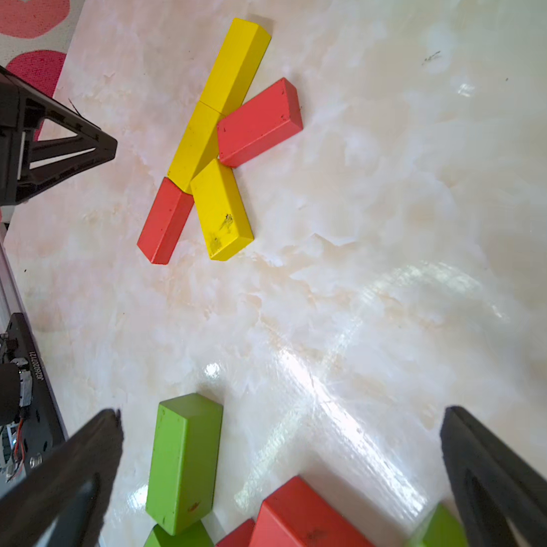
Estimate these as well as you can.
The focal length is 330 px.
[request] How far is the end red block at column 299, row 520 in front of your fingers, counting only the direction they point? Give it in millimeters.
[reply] around 22 millimeters
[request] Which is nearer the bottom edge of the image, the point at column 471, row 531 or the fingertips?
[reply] the point at column 471, row 531
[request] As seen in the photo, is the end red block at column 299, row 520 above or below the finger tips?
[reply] below
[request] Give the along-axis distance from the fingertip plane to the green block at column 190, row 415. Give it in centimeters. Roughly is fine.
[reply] around 7 centimeters
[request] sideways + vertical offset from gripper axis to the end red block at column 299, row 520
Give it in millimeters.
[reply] right 10 millimeters; down 91 millimeters
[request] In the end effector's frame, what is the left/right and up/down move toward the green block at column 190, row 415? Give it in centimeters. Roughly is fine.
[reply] left 5 centimeters; down 9 centimeters
